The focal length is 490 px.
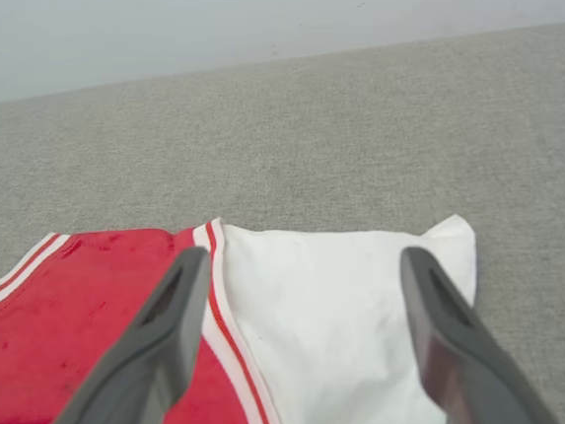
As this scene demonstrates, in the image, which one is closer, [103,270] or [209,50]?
[103,270]

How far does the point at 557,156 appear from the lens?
9.98 inches

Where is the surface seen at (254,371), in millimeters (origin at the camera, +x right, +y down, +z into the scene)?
(-11, 61, 181)

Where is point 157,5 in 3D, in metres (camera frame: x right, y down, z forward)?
(-0.145, -0.239, 0.570)

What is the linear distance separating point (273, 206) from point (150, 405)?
0.197m

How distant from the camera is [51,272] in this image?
255 mm

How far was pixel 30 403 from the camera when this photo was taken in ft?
0.629

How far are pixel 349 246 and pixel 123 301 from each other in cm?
10.9

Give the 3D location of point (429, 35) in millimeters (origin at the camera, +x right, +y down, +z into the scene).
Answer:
(169, -203, 553)

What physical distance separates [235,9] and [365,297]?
1.519 ft

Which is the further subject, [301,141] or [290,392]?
[301,141]

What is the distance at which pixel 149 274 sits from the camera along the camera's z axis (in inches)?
9.32

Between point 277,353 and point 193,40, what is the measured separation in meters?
0.495

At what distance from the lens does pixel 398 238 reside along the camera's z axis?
22.3 cm

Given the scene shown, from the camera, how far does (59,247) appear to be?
0.267 m

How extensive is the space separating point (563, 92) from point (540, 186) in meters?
0.097

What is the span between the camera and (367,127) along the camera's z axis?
30.7 centimetres

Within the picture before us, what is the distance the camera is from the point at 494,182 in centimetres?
24.8

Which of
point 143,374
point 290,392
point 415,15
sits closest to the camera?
point 143,374

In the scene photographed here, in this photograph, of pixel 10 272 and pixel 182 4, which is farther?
pixel 182 4

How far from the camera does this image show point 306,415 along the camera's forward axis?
16.7 centimetres

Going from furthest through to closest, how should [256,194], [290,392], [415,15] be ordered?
[415,15] > [256,194] > [290,392]

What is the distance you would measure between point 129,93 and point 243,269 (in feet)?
0.914
